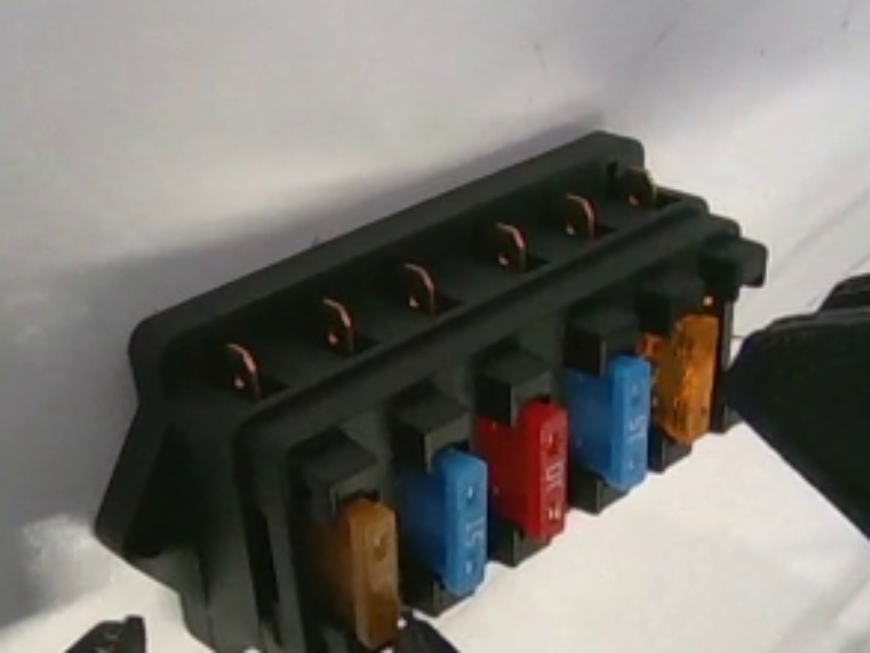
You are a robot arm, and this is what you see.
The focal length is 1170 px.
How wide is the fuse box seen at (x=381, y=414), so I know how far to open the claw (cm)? Around 5.1 centimetres across.
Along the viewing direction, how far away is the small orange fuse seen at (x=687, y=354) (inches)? Somewhere near 6.7 inches.
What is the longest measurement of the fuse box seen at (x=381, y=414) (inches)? I make the fuse box seen at (x=381, y=414) about 4.0 inches.
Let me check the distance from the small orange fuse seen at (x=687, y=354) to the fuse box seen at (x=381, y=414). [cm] Looks like 5.3 centimetres.
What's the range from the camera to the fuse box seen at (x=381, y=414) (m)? It's roughly 0.146 metres from the lens.
